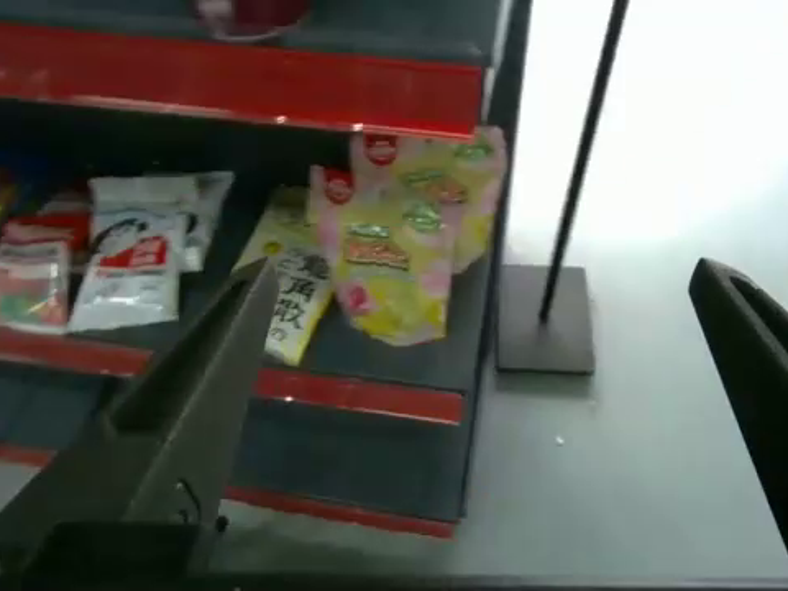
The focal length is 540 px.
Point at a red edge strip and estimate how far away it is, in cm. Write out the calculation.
Pixel: (53, 64)
Endpoints: (193, 116), (200, 41)
Size in the image = sqrt((200 - 193)^2 + (116 - 41)^2) = 75 px
Actual size ≈ 4.2 cm
Distance from the camera = focal length * actual size / size in the image = 540 * 4.2 / 75 = 30.2 cm
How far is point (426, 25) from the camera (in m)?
0.301
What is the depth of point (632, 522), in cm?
106.3
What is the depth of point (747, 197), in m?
1.529
